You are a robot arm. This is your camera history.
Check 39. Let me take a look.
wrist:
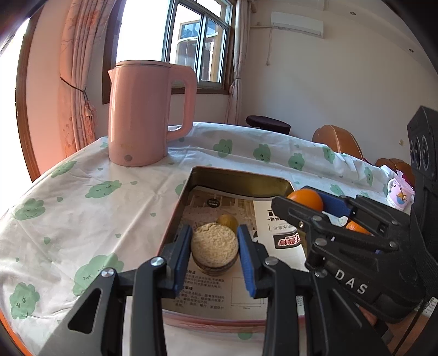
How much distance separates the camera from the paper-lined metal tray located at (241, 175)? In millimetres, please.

245 mm

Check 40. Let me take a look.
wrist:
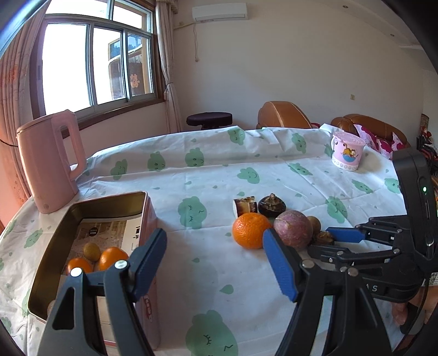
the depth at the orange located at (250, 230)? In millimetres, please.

174 mm

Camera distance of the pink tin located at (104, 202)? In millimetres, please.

218 mm

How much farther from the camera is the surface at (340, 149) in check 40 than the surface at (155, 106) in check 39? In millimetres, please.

54 mm

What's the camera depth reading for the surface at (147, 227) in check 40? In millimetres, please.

180 mm

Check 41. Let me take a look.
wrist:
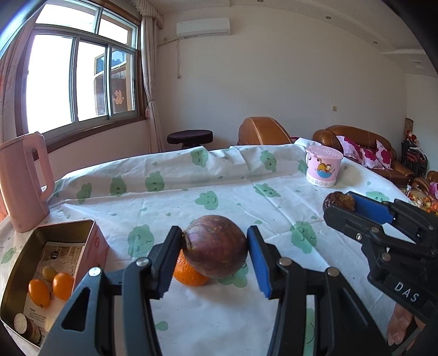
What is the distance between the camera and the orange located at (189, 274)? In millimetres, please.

148 mm

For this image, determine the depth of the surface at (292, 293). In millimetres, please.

54 mm

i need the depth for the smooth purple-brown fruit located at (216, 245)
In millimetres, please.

99 mm

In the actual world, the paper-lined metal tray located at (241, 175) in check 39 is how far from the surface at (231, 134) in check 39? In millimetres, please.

192 mm

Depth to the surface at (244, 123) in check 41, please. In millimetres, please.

1703 mm

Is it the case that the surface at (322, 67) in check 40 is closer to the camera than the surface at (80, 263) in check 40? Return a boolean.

false

